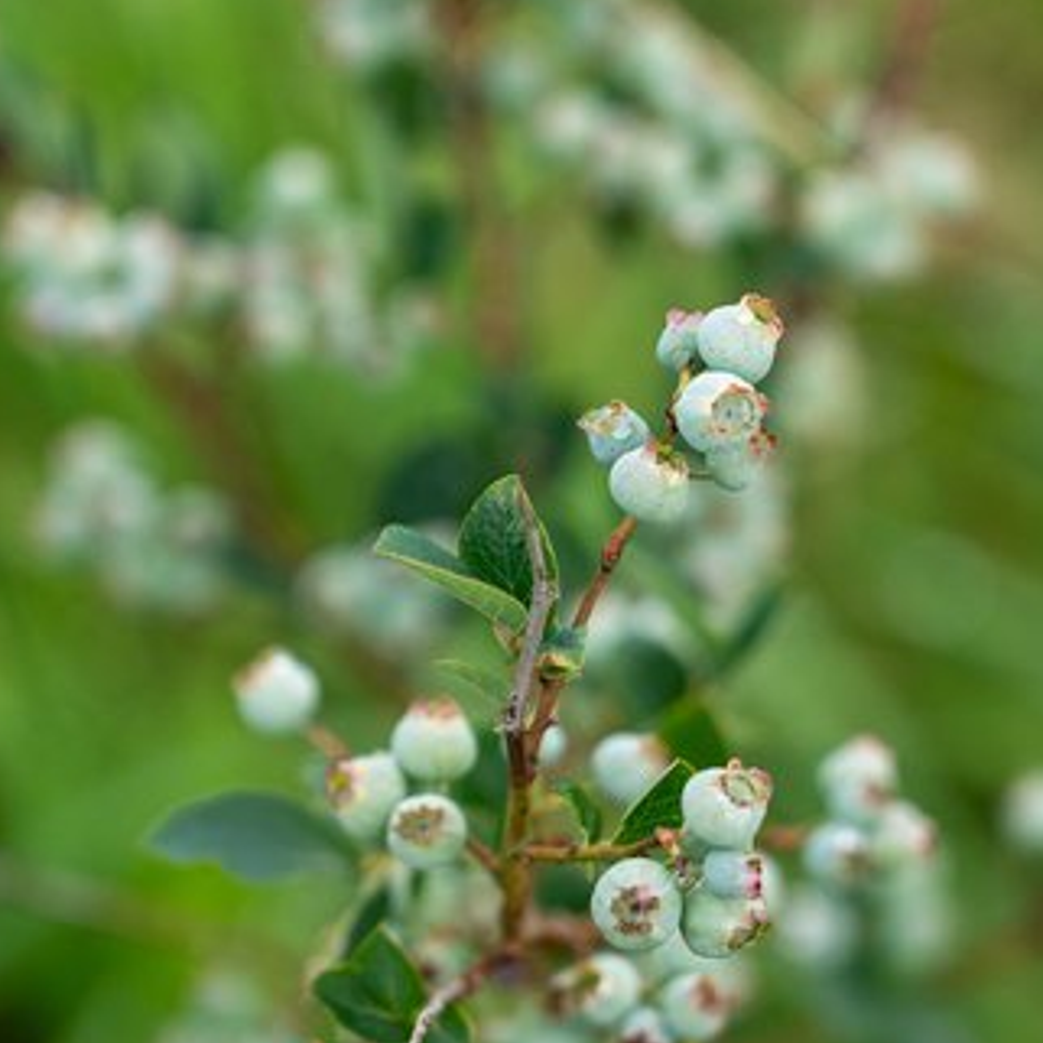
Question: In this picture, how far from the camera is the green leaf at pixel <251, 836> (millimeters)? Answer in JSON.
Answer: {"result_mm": 326}

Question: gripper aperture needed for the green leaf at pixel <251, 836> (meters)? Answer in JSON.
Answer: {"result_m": 0.009}

